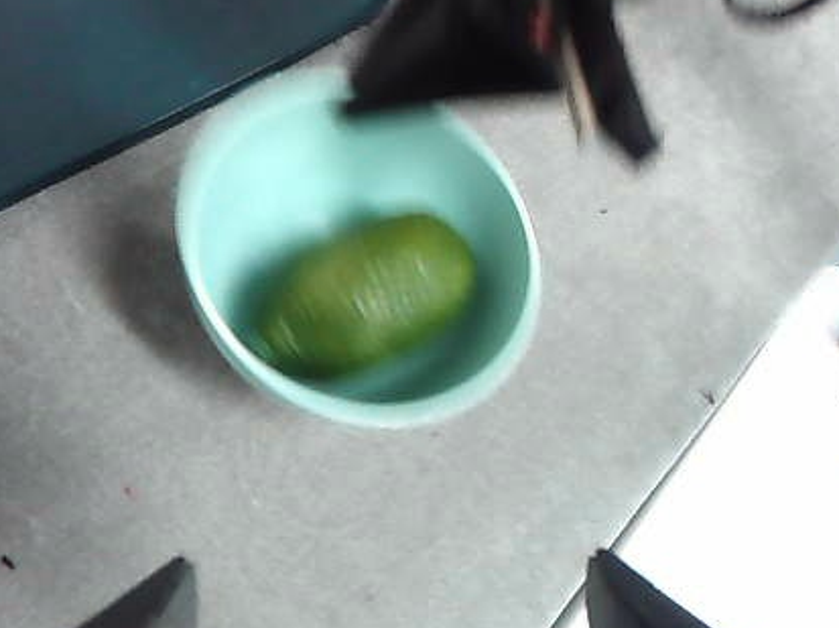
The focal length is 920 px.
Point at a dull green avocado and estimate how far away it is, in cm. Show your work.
Pixel: (368, 295)
Opposite edges: (263, 342), (471, 250)
Apparent span = √((471 − 263)² + (342 − 250)²) = 227 px
True span ≈ 9.0 cm
Depth = focal length × true span ÷ apparent span = 920 × 9.0 ÷ 227 = 36.5 cm
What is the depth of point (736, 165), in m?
0.535
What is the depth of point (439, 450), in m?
0.378
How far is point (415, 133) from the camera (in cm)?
35.4
